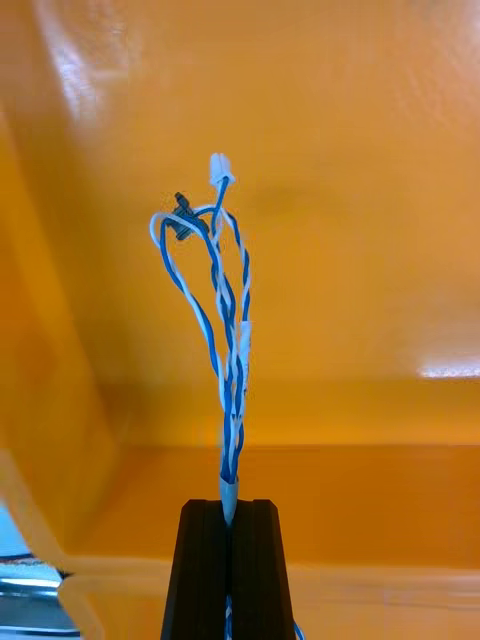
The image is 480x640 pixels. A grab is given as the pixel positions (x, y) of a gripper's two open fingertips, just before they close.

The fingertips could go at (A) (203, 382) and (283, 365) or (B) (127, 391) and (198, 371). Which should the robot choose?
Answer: A

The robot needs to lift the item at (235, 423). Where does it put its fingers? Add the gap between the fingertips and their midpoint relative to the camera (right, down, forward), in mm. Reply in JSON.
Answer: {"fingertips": [[204, 344], [270, 339]], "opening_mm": 31, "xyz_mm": [3, 10, 183]}

